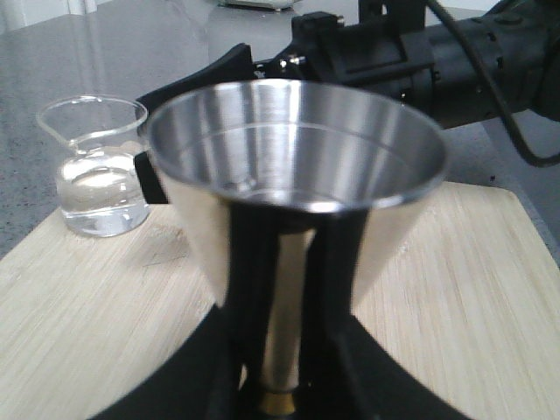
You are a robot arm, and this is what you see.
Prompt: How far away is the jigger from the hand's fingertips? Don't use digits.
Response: four centimetres

